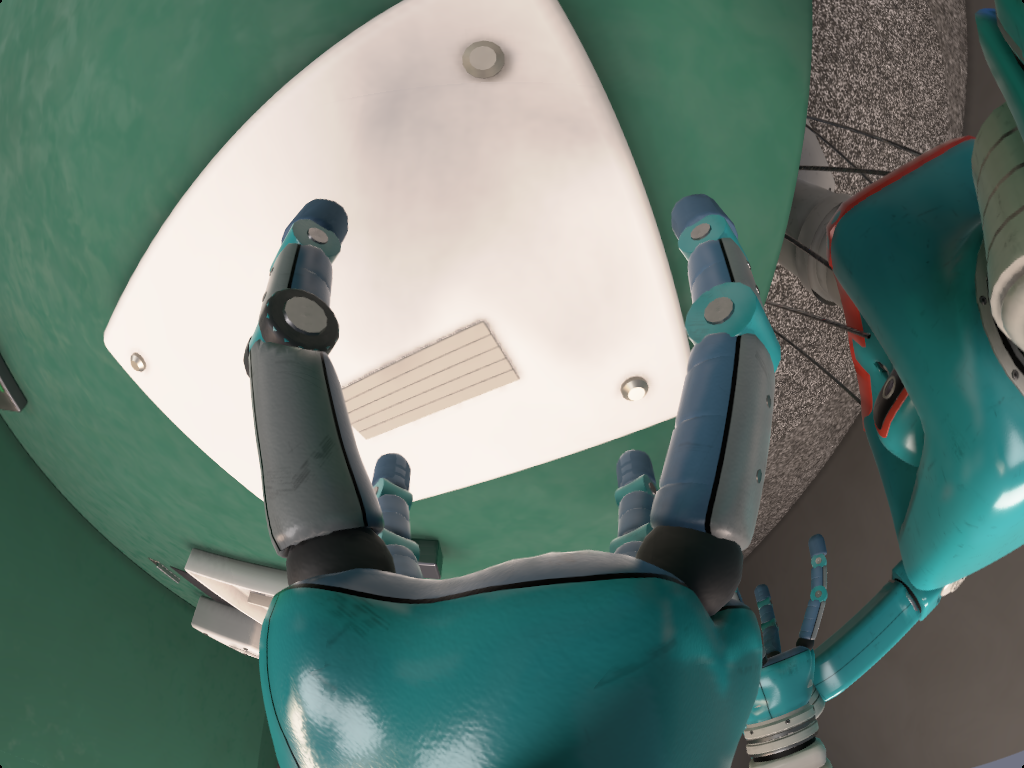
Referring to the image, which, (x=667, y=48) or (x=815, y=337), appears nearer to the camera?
(x=667, y=48)

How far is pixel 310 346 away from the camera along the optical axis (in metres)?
0.058

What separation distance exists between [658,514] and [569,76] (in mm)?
151

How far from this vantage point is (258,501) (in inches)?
14.19

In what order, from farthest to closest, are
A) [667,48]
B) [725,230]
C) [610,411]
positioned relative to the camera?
[610,411] > [667,48] > [725,230]

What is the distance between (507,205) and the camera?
149 millimetres

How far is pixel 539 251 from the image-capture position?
0.531 feet

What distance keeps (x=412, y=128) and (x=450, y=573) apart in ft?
1.575

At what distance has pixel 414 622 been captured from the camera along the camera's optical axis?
3.2cm

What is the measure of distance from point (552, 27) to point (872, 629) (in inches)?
26.38

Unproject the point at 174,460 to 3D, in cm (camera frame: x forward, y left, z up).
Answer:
(32.2, 39.6, -9.0)

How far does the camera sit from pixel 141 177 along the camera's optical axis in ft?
0.461

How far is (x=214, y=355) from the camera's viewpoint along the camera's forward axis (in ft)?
0.630

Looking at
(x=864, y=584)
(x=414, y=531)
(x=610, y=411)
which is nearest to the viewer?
(x=610, y=411)

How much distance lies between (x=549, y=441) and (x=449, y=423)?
63 millimetres

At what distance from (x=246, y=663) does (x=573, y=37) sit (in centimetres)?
212.6

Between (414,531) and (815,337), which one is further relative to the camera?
(815,337)

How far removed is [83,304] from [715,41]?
0.512 meters

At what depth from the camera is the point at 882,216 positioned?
0.175 meters

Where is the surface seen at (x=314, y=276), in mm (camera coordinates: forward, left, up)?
(68, 39, 21)

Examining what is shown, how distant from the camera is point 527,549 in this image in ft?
1.337

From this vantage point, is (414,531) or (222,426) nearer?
(222,426)

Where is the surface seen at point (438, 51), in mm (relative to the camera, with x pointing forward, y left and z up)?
(106, 28, 126)
